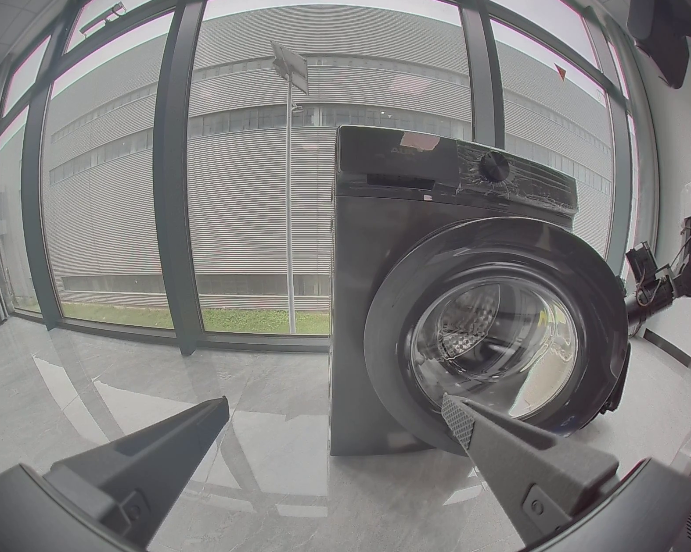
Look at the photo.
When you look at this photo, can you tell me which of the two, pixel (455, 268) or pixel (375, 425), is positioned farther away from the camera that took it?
pixel (375, 425)
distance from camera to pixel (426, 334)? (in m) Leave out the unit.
0.443
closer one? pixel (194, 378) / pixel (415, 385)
pixel (415, 385)
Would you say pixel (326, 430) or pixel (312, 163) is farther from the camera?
pixel (312, 163)
